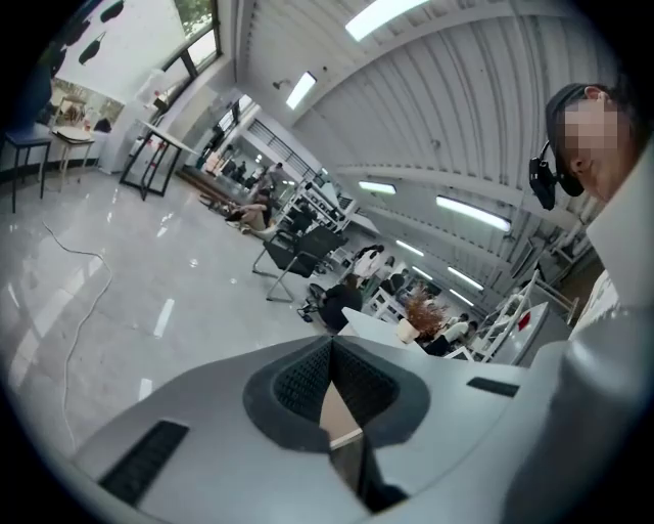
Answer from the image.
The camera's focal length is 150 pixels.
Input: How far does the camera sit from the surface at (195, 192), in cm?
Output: 249.2 centimeters.
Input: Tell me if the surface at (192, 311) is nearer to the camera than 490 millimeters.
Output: Nope.
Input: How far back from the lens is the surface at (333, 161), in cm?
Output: 435.4 centimeters.
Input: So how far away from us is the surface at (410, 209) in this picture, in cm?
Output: 391.3 centimeters.
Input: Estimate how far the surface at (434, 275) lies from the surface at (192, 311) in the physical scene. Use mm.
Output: 6022 millimeters.
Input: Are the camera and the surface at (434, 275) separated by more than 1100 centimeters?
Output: Nope.
